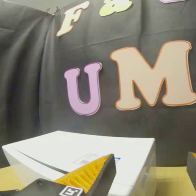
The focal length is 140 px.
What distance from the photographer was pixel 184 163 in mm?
478

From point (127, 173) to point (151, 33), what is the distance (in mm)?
606

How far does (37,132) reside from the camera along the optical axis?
0.982m

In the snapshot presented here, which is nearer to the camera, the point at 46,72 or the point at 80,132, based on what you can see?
the point at 80,132

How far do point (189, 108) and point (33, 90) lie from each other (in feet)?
3.310

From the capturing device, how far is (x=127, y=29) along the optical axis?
605 mm

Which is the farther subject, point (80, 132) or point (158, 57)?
point (80, 132)

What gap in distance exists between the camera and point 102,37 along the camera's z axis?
69.1 cm

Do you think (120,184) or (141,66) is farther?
(141,66)

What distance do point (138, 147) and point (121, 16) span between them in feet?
2.316

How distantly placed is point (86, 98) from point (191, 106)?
0.513m

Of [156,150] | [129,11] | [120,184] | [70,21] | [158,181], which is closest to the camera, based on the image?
[120,184]

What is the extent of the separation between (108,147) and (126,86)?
13.06 inches

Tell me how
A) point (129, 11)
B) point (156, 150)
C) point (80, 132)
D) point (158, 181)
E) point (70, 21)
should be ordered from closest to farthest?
1. point (158, 181)
2. point (156, 150)
3. point (129, 11)
4. point (80, 132)
5. point (70, 21)

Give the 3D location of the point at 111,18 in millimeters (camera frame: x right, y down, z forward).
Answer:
(34, -494, 669)

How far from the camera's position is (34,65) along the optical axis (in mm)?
985

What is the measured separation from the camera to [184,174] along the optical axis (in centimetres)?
42.4

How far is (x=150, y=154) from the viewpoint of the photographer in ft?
1.004

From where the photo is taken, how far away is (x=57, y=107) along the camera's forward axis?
905mm

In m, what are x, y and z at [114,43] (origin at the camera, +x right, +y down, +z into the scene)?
(0.065, -0.302, 0.643)

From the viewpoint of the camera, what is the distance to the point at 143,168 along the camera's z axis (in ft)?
0.768

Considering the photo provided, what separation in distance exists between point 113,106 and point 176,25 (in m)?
0.514

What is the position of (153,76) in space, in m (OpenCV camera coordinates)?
(0.220, -0.100, 0.528)
